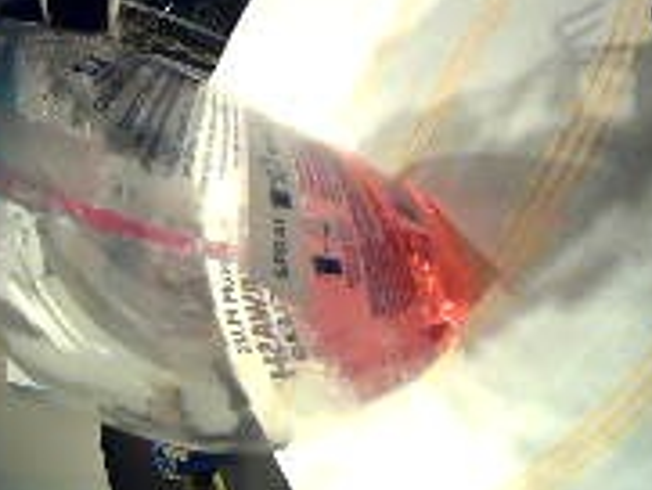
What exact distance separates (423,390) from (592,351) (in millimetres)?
69

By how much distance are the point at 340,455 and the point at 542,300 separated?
144mm

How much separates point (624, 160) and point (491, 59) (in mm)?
70

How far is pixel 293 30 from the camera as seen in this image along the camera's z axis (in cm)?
27.5

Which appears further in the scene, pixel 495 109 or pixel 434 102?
pixel 434 102

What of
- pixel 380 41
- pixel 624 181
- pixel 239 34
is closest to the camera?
pixel 624 181

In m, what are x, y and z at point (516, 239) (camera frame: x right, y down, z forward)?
(0.064, -0.001, 0.077)

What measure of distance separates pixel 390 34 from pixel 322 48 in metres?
0.090

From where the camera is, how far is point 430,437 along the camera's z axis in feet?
0.319

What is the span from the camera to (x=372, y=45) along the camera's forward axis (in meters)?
0.150

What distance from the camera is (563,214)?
6.4cm

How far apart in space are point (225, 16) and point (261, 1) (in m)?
2.706

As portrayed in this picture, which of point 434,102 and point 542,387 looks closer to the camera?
point 542,387

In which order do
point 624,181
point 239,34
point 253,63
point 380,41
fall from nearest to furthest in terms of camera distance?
point 624,181 < point 380,41 < point 253,63 < point 239,34

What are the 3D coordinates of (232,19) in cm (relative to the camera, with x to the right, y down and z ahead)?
(-115.5, -233.8, 233.8)

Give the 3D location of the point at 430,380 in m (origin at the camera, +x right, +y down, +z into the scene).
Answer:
(0.040, 0.057, 0.101)

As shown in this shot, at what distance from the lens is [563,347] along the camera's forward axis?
61 mm

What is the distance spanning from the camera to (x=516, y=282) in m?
0.076

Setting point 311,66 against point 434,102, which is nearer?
point 434,102

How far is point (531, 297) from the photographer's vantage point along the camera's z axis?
2.83 inches

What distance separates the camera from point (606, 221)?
53mm

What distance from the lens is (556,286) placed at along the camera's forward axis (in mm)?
65

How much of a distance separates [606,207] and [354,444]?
0.162m
